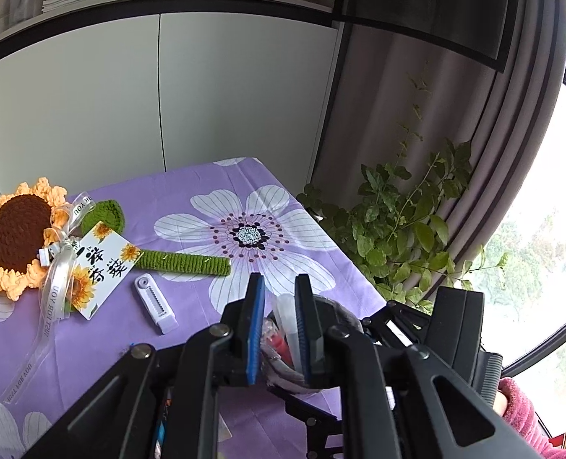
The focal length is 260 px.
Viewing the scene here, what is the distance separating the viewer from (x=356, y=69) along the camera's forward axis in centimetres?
70.1

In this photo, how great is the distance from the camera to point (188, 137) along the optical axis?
63.0 centimetres

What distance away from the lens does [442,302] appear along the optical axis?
11.1 centimetres

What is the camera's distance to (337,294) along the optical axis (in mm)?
312

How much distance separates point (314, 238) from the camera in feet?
1.23

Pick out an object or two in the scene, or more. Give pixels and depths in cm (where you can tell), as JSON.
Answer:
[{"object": "leafy plant", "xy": [399, 228], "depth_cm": 60.4}, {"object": "frosted pen", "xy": [287, 312]}, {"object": "small white correction tape", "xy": [155, 303], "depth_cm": 24.9}, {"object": "crocheted sunflower", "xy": [22, 236]}]

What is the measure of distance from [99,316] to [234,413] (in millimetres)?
184

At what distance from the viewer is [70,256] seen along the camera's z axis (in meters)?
0.22

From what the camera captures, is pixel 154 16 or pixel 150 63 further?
pixel 150 63

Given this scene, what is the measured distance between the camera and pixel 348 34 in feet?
2.10

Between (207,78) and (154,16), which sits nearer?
(154,16)

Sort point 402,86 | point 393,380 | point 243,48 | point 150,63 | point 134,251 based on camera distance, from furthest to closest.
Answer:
point 402,86 > point 243,48 > point 150,63 > point 134,251 > point 393,380

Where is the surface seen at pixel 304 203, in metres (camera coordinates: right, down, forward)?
(0.060, -0.072, 0.709)

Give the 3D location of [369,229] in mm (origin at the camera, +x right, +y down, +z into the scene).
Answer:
(207, 1, 596)

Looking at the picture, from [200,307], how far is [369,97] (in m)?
0.76

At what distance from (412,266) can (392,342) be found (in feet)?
1.67

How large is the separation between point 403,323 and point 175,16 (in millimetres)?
677

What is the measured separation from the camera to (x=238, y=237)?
35.7 cm
